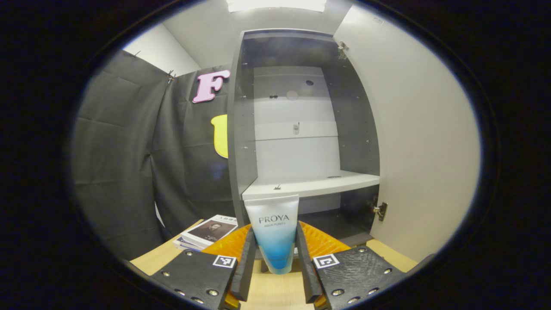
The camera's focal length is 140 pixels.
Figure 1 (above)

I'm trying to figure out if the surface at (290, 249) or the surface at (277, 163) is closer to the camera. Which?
The surface at (290, 249)
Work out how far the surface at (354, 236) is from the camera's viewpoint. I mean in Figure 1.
30.0cm
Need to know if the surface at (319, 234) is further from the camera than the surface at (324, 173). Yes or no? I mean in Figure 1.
No
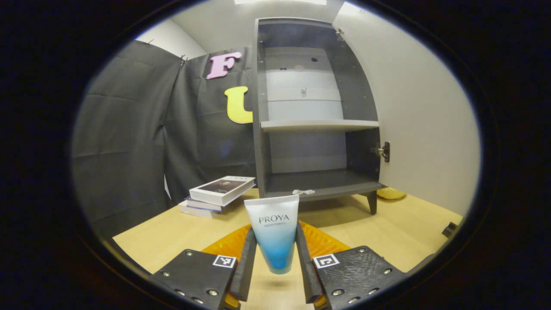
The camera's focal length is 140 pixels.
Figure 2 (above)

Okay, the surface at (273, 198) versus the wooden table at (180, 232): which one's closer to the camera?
The surface at (273, 198)
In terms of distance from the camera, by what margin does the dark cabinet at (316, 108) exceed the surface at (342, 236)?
33.2cm
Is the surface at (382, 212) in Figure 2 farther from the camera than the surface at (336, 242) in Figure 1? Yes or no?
Yes
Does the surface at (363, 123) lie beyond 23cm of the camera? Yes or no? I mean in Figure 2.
Yes
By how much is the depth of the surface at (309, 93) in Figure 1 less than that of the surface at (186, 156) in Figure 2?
25.3cm
